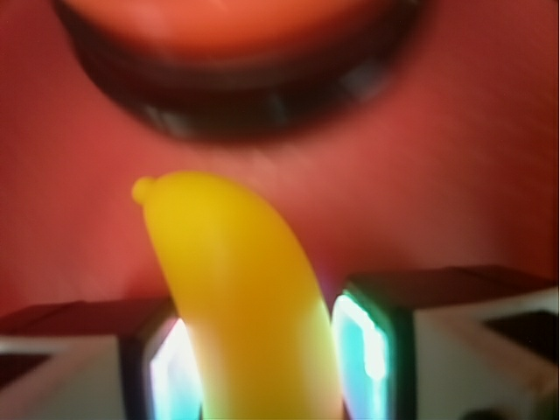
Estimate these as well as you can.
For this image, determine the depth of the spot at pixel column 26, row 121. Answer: 8.1 cm from the camera.
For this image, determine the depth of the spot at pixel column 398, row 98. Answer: 7.5 cm from the camera.
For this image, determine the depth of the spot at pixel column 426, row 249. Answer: 7.3 cm from the camera.
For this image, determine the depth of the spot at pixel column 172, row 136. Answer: 7.8 cm from the camera.
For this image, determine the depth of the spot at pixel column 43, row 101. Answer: 8.1 cm from the camera.
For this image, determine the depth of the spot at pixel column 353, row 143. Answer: 7.6 cm from the camera.
